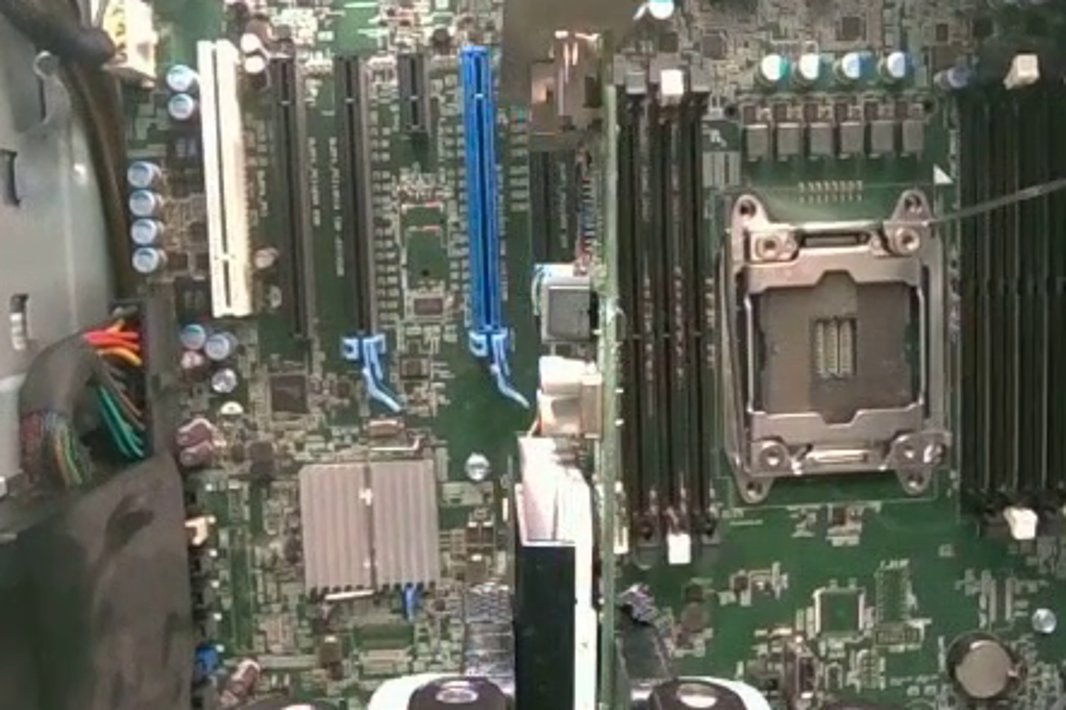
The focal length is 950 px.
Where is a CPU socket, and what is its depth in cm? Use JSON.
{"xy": [831, 304], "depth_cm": 31.5}
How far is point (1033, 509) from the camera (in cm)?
31.3
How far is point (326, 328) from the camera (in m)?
0.313
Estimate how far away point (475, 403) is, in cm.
31.6
